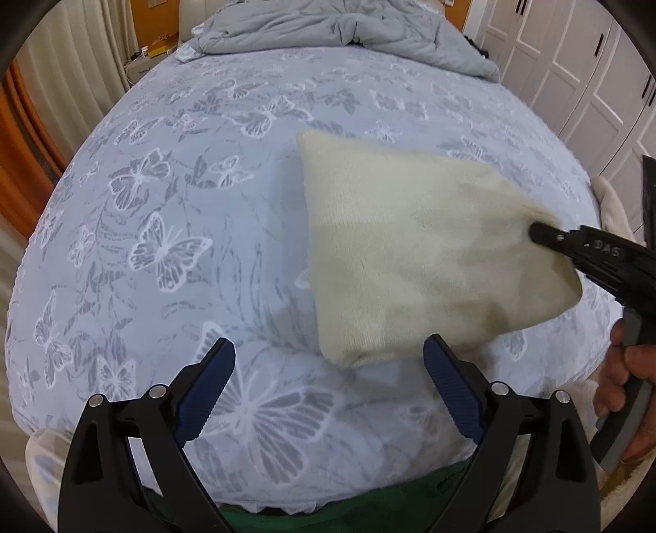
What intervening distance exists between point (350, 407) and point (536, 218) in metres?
0.244

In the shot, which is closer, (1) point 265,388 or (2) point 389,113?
(1) point 265,388

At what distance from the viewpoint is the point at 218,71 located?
1.774 feet

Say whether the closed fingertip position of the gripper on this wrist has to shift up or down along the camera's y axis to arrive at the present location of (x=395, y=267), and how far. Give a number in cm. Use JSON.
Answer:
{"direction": "up", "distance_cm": 3.4}

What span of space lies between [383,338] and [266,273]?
0.138 meters

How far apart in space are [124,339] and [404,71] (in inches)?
37.61

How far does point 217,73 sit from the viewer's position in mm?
531

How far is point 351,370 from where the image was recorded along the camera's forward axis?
215 millimetres

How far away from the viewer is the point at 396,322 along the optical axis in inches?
6.83

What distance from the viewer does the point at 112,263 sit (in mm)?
238

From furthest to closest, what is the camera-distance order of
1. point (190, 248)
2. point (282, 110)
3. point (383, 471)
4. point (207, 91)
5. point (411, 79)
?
point (411, 79) > point (207, 91) > point (282, 110) > point (190, 248) > point (383, 471)

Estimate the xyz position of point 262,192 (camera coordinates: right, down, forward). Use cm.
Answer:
(-8.2, -9.4, 30.3)

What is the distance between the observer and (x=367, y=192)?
214 millimetres

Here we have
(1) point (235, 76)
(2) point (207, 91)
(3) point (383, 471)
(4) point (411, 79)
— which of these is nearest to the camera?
(3) point (383, 471)

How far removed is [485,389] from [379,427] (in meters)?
0.161

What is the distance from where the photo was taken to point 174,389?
67 millimetres

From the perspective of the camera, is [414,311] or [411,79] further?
[411,79]

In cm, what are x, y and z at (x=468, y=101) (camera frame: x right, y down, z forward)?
(43.4, -50.8, 56.1)

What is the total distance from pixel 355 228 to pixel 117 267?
291 mm

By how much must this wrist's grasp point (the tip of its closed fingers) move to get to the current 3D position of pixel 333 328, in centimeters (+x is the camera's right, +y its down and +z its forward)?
(0.5, 1.0, 4.7)

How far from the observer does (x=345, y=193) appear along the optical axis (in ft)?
0.699

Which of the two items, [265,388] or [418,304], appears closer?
[418,304]

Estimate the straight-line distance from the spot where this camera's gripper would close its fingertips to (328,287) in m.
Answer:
0.061

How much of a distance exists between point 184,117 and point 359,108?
0.365m

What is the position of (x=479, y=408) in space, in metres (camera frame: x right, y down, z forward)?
(0.049, 0.045, 0.060)

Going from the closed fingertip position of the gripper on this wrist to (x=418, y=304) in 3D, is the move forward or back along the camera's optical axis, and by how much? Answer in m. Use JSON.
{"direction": "forward", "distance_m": 0.050}

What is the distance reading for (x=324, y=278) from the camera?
0.193m
